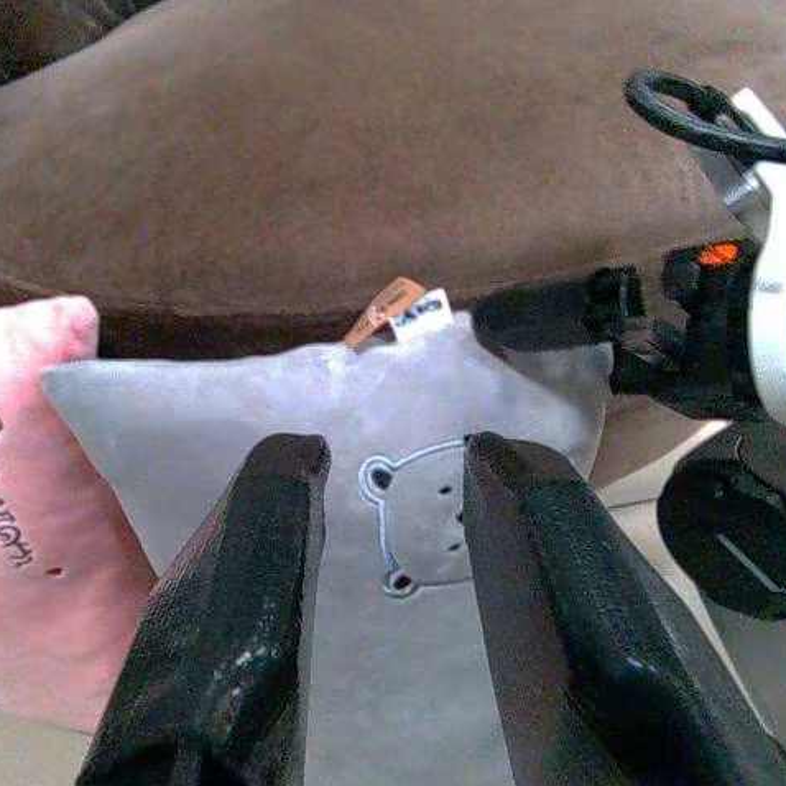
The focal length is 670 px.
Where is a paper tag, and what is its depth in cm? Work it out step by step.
Pixel: (428, 316)
Opposite edges: (392, 324), (450, 305)
Apparent span = √((450 − 392)² + (324 − 305)²) = 61 px
True span ≈ 2.8 cm
Depth = focal length × true span / apparent span = 670 × 2.8 / 61 = 30.8 cm
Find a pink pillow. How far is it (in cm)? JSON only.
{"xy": [15, 568], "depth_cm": 40.4}
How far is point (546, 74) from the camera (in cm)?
38.5
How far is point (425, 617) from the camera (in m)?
0.321
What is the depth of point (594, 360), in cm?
29.9
